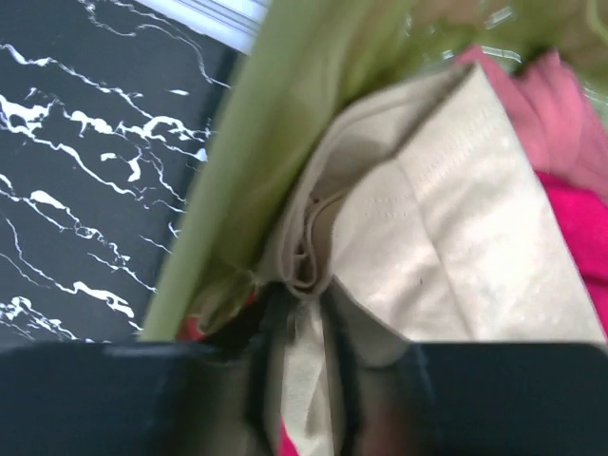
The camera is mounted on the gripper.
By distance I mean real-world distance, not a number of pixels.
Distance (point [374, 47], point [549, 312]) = 14.0 centimetres
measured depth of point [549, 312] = 16.4 centimetres
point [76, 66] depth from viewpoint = 23.2 centimetres
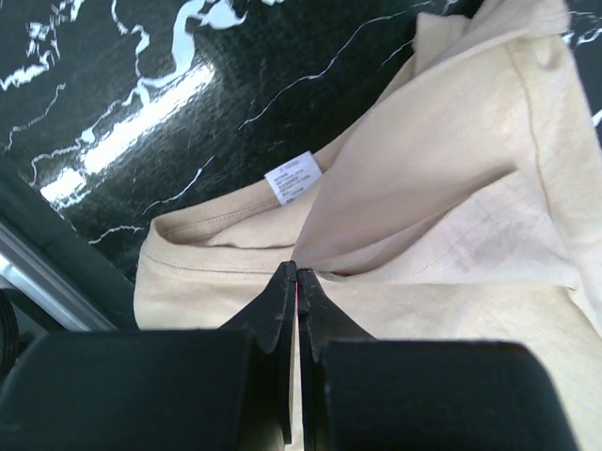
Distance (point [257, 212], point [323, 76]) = 8.8 centimetres
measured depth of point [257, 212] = 22.4 centimetres
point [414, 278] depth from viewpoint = 19.9 centimetres
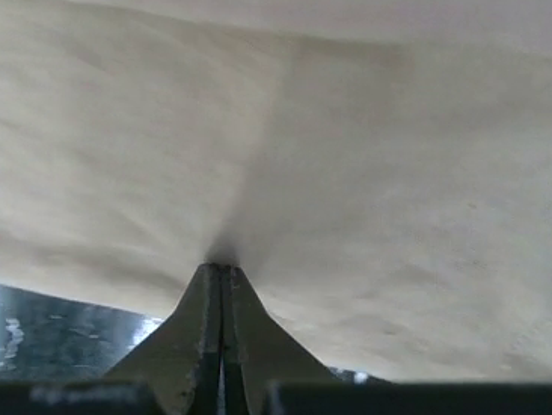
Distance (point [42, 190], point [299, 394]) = 12.5 centimetres
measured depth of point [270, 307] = 17.0 centimetres
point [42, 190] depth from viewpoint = 14.3 centimetres
